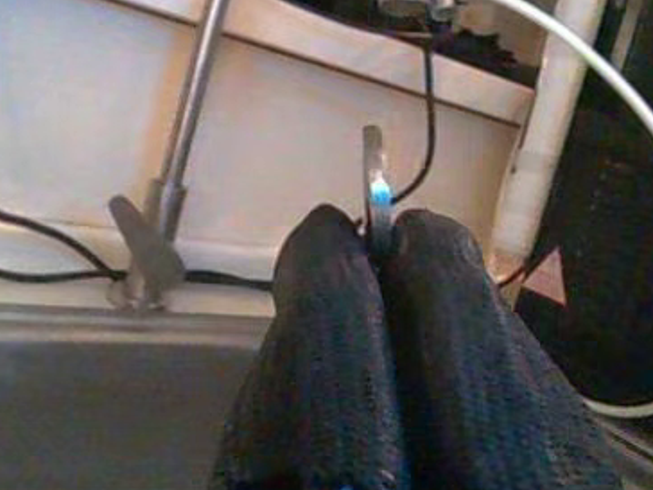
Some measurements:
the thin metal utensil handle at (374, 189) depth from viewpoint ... 96 millimetres
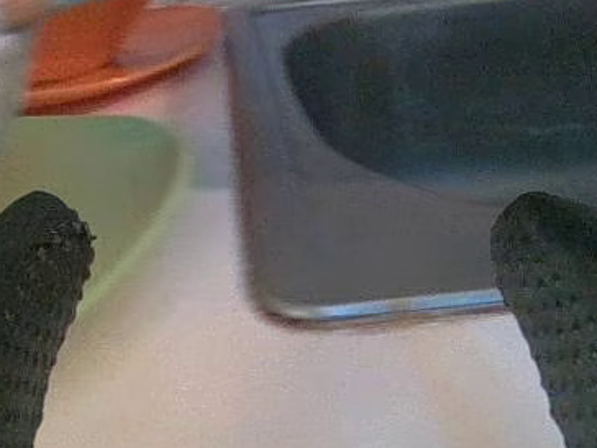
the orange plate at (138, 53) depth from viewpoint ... 400 millimetres
